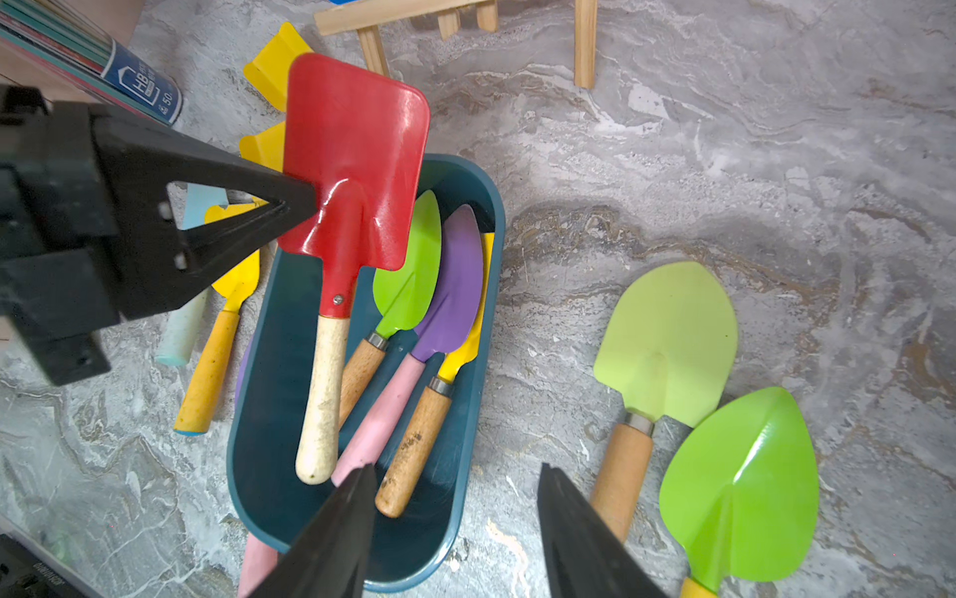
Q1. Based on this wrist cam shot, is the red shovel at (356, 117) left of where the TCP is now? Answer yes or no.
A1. Yes

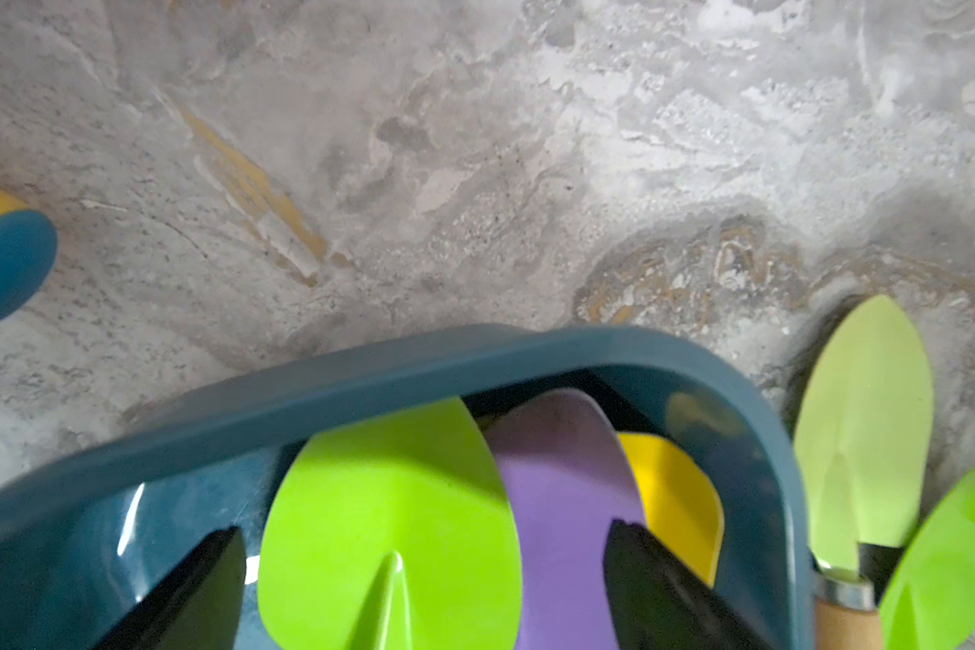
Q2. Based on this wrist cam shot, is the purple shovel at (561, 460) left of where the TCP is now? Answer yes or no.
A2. No

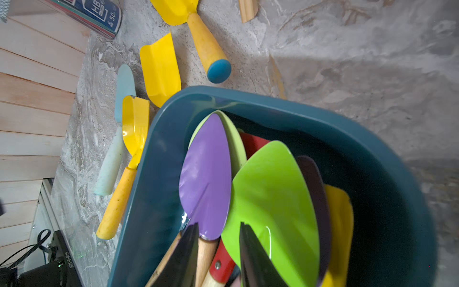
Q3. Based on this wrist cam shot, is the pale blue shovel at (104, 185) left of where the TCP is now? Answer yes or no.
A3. Yes

